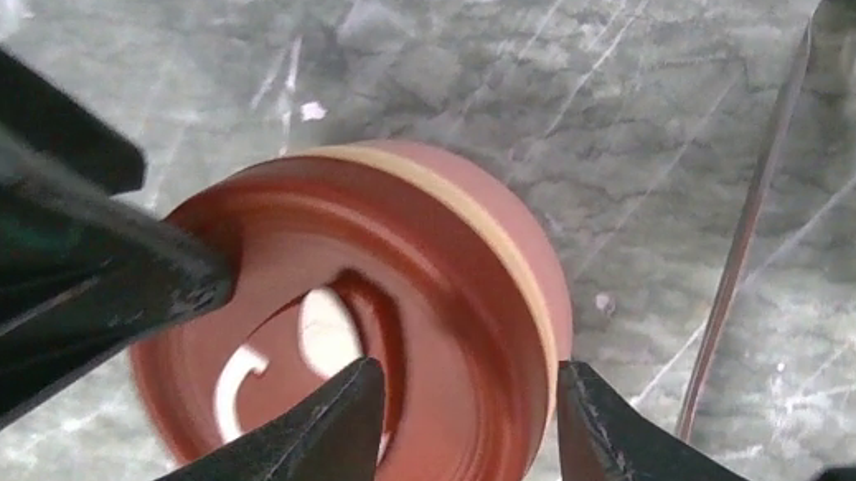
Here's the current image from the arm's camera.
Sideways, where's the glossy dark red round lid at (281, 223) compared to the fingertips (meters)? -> Left 0.045 m.
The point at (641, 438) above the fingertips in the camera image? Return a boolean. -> False.
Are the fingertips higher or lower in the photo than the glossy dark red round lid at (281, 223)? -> Lower.
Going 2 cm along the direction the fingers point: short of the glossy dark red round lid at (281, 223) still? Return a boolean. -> True
